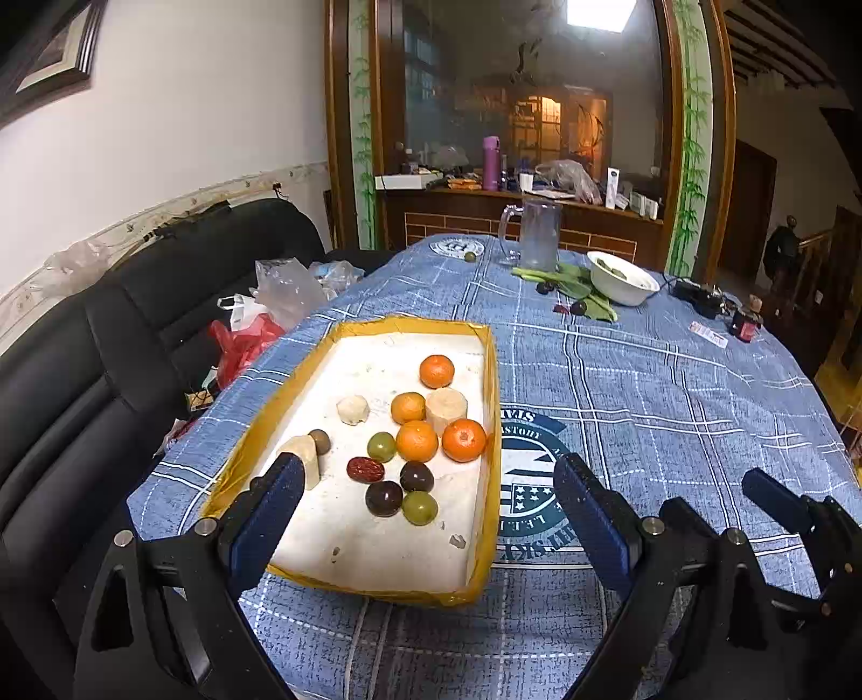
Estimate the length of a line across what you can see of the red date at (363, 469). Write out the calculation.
Actual span ≈ 3.0 cm
Opposite edges: (346, 466), (384, 474)
Span in pixels = √((384 − 346)² + (474 − 466)²) = 39 px
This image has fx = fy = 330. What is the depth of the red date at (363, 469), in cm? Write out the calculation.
Distance from the camera = focal length × actual span / span in pixels = 330 × 3.0 / 39 = 25.4 cm
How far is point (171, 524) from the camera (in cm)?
18.2
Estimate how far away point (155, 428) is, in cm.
64.0
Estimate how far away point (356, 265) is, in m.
1.27
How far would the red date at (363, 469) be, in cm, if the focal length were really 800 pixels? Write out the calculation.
Distance from the camera = focal length × actual span / span in pixels = 800 × 3.0 / 39 = 61.5 cm
